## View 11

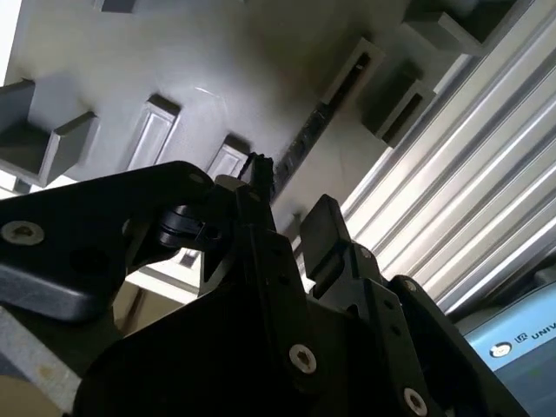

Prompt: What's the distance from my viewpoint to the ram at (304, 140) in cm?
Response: That's 19.7 cm.

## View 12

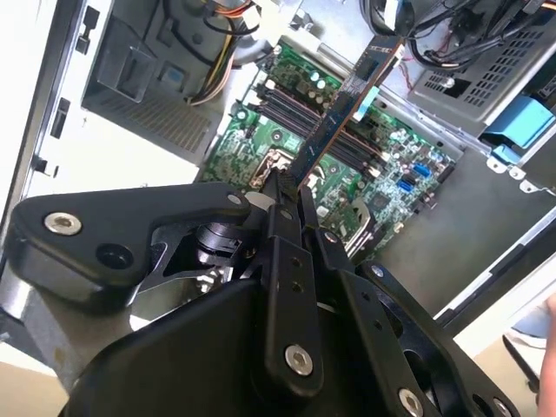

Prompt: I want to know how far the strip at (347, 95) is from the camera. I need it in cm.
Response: I'd say 14.8 cm.

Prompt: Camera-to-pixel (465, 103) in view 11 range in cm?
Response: I'd estimate 21.1 cm.

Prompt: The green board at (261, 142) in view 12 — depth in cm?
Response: Somewhere near 37.3 cm.

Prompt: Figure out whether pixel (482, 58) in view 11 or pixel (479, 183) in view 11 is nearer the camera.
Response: Pixel (482, 58) in view 11 is closest.

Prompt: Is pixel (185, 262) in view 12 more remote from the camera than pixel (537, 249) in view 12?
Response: No.

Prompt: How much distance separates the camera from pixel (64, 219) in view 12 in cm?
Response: That's 6.9 cm.

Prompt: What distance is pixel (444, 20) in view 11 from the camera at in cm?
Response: Estimated at 14.8 cm.

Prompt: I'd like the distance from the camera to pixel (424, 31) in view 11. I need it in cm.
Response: 17.5 cm or so.

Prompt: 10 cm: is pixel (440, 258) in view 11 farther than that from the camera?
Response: Yes.

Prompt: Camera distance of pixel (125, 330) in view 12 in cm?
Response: 6.6 cm from the camera.

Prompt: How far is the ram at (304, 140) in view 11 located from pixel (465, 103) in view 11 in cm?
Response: Around 10.5 cm.

